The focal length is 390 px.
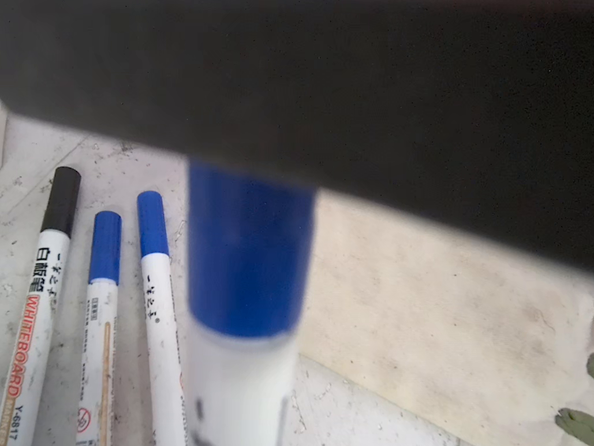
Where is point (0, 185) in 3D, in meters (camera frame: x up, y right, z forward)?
(0.019, -0.154, 0.181)

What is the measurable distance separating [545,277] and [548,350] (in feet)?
0.13

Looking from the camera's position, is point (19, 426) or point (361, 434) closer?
point (19, 426)

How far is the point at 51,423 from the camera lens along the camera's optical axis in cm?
14.1

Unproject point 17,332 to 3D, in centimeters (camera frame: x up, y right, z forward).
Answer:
(-4.3, -11.7, 14.2)

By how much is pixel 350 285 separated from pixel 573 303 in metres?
0.12

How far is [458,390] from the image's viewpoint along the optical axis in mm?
196

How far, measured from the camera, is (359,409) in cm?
18.1

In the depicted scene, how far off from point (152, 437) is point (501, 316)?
18.2cm

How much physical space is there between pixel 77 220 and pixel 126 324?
2.31 inches

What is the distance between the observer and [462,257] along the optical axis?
0.754 ft

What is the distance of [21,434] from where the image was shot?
0.412 ft

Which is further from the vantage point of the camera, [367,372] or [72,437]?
[367,372]

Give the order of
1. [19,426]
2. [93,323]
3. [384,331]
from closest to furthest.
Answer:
[19,426], [93,323], [384,331]

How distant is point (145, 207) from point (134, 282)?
0.117ft

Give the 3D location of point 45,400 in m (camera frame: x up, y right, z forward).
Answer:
(-0.070, -0.107, 0.144)

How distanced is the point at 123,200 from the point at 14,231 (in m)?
0.06

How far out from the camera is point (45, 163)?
19.4cm

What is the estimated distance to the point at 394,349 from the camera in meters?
0.20

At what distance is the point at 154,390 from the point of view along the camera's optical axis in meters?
0.15

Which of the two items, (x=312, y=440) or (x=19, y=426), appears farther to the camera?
(x=312, y=440)

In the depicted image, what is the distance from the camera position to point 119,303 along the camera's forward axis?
172 mm

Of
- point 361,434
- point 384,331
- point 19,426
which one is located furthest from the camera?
point 384,331
